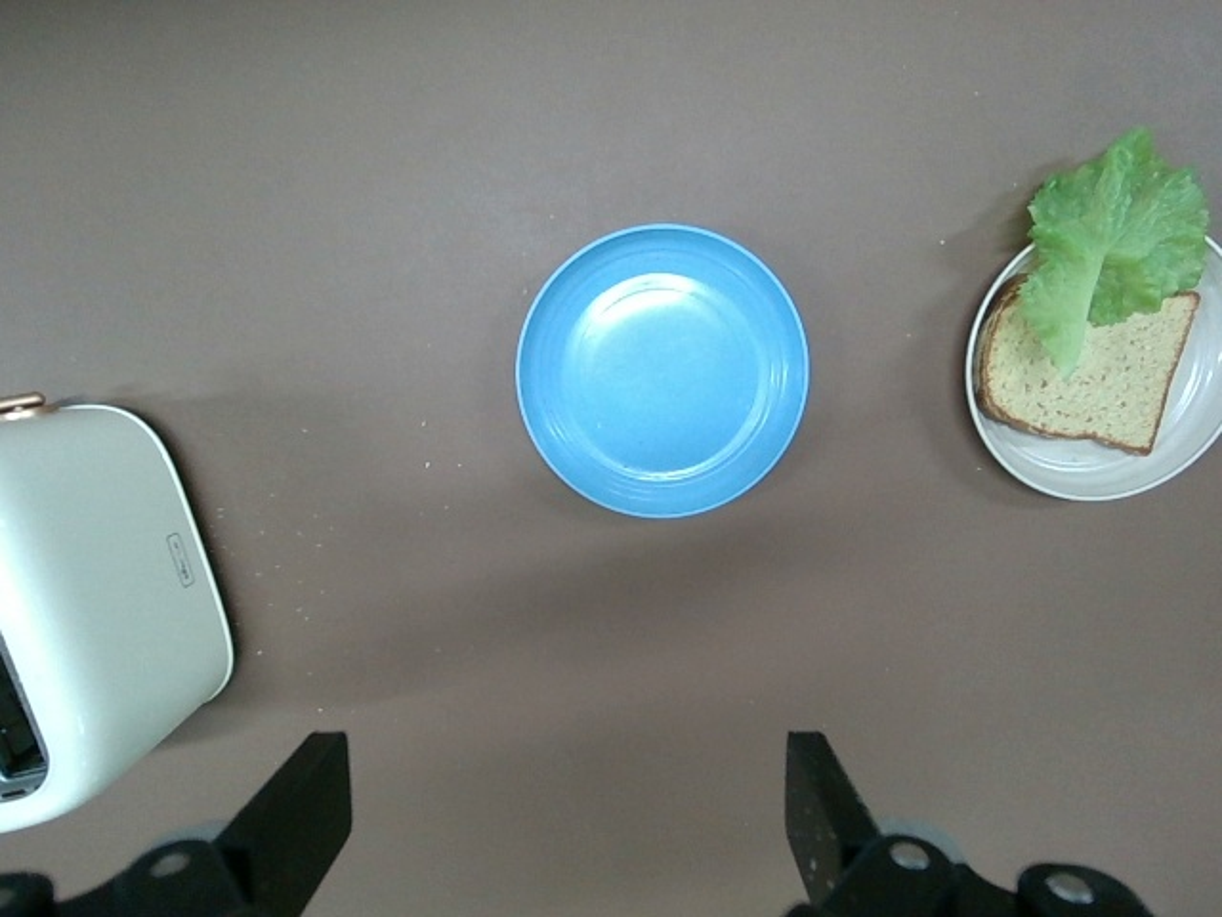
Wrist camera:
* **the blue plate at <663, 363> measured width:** 19.8 cm
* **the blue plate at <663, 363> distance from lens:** 51.7 cm
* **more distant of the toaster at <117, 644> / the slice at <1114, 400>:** the slice
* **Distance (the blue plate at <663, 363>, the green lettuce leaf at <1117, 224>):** 30.6 cm
